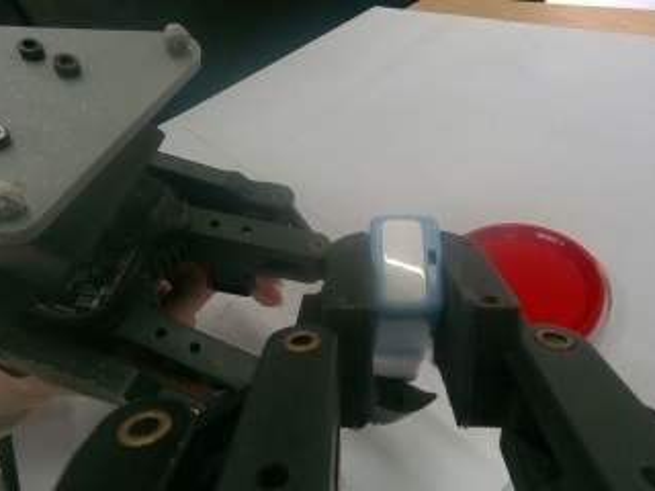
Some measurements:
Q: From the camera's viewpoint, is the spot at (588, 320) closer in than the spot at (408, 31)?
A: Yes
Q: From the camera's viewpoint, is the spot at (301, 37) closer in than the spot at (129, 418)?
A: No
Q: From the camera's viewpoint, is the spot at (314, 103) closer in than the spot at (525, 344)?
A: No
Q: Tell me the distance from the viewpoint to the spot at (594, 291). Use cm.
A: About 17.7cm
Q: dist the spot at (314, 103) to the spot at (594, 291)? Use cm.
A: About 30.4cm
Q: How far apart are the spot at (129, 418) and the spot at (408, 31) in real space, point to point? Use cm.
A: About 49.4cm
Q: How far are the spot at (588, 320) and the spot at (525, 344) from each other? Use cm.
A: About 12.6cm
